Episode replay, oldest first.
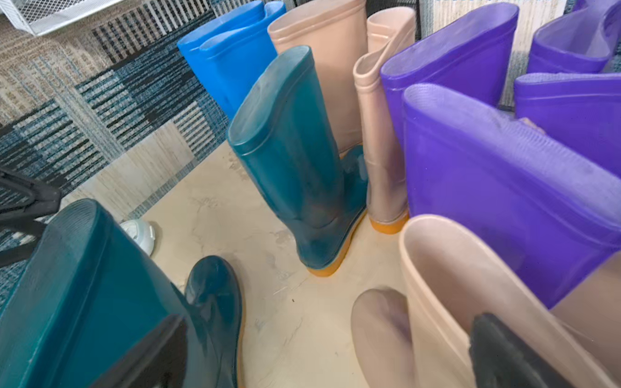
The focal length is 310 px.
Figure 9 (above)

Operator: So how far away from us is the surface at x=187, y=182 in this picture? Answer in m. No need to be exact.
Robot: 0.71 m
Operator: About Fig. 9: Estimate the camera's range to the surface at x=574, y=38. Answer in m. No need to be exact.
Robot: 0.24 m
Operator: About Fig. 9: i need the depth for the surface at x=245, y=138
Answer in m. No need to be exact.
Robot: 0.27 m
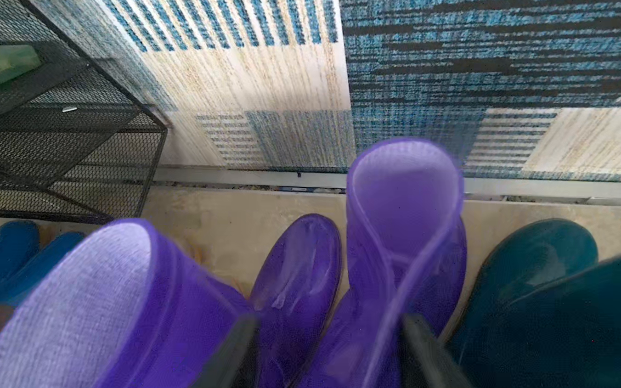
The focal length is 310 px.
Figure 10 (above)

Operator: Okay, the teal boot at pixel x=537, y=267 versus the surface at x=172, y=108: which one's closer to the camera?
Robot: the teal boot at pixel x=537, y=267
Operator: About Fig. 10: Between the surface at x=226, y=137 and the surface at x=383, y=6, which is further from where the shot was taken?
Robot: the surface at x=226, y=137
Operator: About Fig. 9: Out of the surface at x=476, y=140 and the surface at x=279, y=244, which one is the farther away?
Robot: the surface at x=279, y=244
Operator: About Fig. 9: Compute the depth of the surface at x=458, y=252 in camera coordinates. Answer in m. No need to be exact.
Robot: 0.17 m
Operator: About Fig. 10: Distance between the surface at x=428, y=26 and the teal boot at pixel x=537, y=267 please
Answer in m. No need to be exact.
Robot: 0.23 m
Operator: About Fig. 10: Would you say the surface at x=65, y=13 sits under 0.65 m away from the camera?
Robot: yes
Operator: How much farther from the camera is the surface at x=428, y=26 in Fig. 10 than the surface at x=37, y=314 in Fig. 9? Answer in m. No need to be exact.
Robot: 0.05 m
